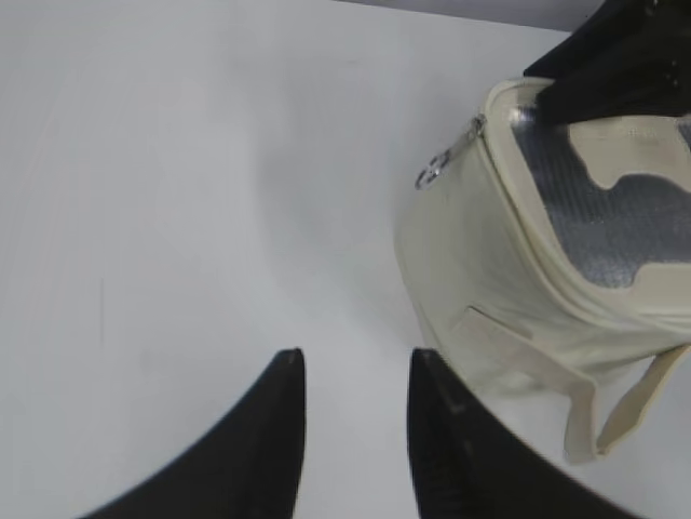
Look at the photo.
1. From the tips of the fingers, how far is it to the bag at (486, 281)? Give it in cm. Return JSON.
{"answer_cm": 17.5}
